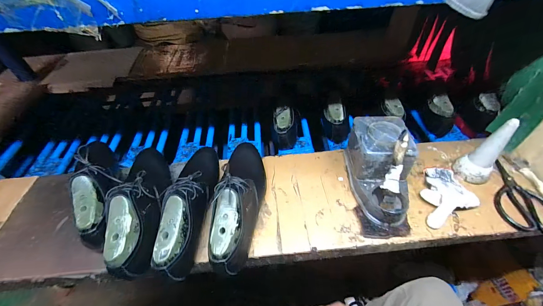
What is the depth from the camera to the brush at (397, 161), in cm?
42.7
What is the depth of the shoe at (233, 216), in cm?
46.4
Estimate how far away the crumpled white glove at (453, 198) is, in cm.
48.4
